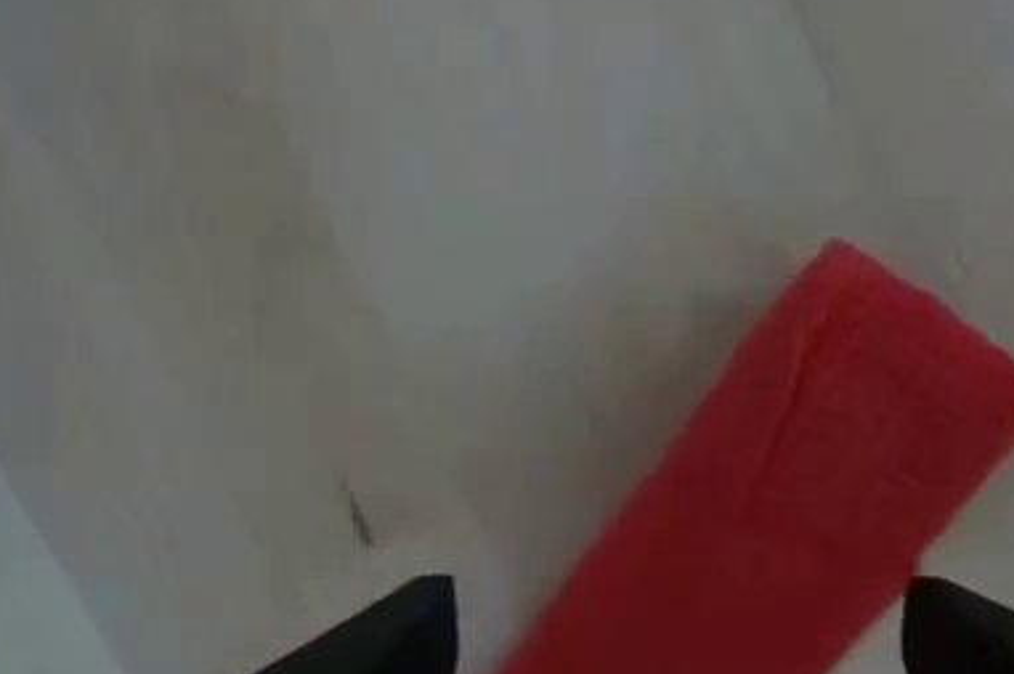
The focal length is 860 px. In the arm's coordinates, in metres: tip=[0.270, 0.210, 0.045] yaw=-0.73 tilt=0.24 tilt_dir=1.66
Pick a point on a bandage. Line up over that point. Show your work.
Bandage: at (739, 606)
Spot straight below the gripper: (703, 578)
Offset right in the picture ≈ 0.006 m
Offset up in the picture ≈ -0.004 m
Picture right, in the arm's axes = (cos(yaw), sin(yaw)) = (cos(-0.73), sin(-0.73)) = (0.745, -0.667)
Picture up, in the arm's axes = (-sin(yaw), cos(yaw)) = (0.667, 0.745)
Move = offset right * picture right + offset up * picture up = 0.006 * (0.745, -0.667) + (-0.004) * (0.667, 0.745) = (0.002, -0.007) m
Target = tip + move = (0.270, 0.210) + (0.002, -0.007) = (0.272, 0.203) m
Distance to move = sqrt(0.002^2 + (-0.007)^2) = 0.007 m
Lined up before the move (within 0.02 m)? 0.007 < 0.02, so yes
